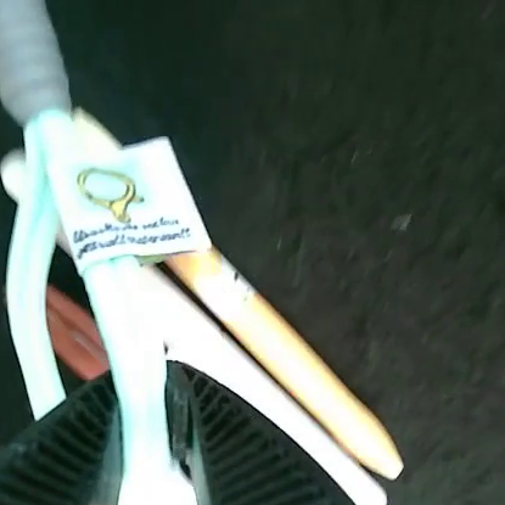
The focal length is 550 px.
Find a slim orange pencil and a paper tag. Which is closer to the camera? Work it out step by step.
Slim orange pencil: pixel (280, 353), depth ~ 15.6 cm
Paper tag: pixel (135, 213), depth ~ 12.4 cm
Depths: 12.4 < 15.6
Closer: paper tag
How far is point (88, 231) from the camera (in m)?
0.12
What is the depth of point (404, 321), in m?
0.16
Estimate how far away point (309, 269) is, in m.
0.16
